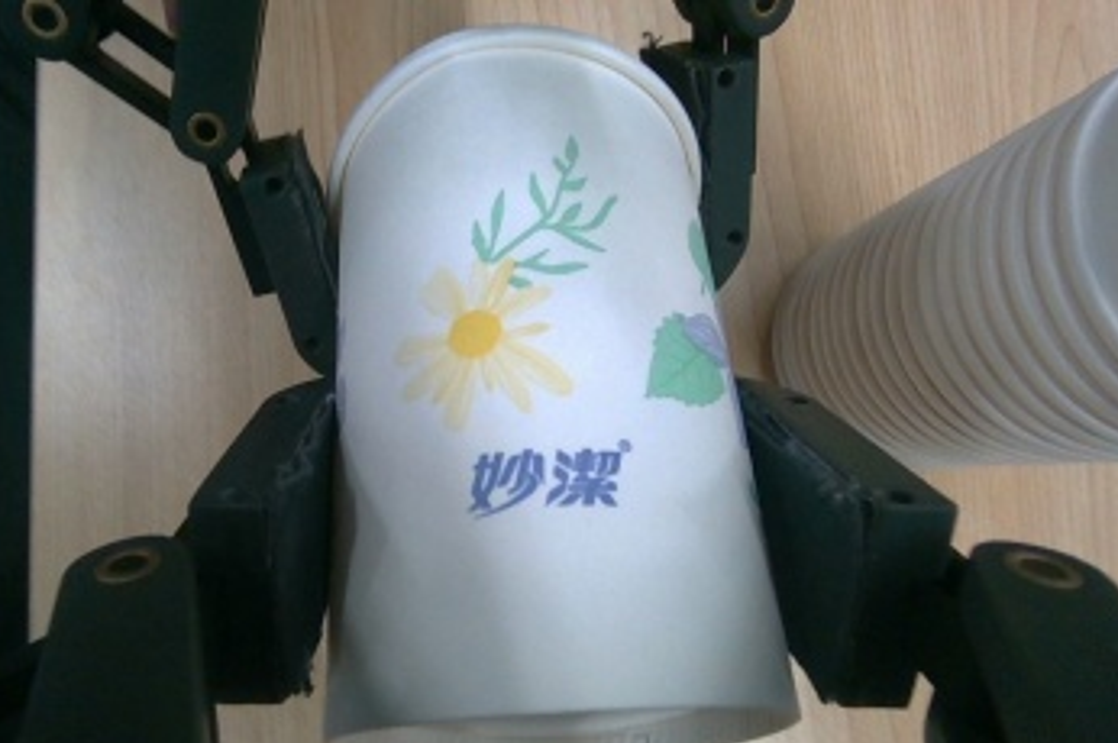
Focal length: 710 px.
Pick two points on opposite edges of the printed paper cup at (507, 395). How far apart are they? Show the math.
True size ≈ 4.5 cm
Edge pixels: (337, 395), (735, 395)
Apparent size = 735 − 337 = 398 px
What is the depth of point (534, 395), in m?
0.070
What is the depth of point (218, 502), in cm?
6.5
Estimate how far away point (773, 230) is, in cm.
21.7
